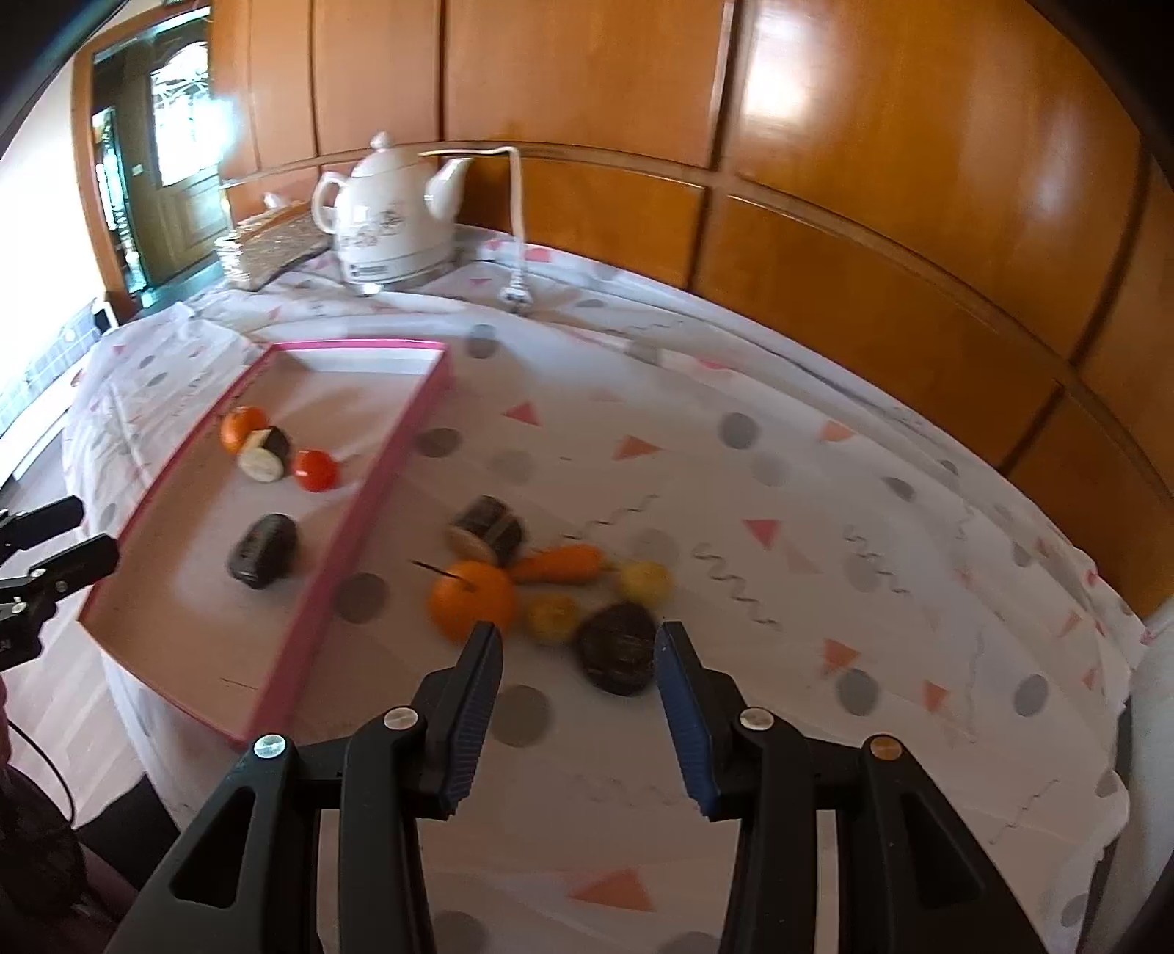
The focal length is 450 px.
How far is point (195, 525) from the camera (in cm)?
23.4
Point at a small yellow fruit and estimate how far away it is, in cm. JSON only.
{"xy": [646, 584], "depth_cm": 22.7}
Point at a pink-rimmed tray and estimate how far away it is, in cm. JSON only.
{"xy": [218, 647], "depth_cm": 18.6}
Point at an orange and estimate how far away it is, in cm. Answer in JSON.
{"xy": [483, 594], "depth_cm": 19.9}
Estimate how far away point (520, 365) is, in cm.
35.2
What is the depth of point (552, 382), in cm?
34.5
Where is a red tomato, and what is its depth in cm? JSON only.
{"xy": [315, 468], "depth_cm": 24.3}
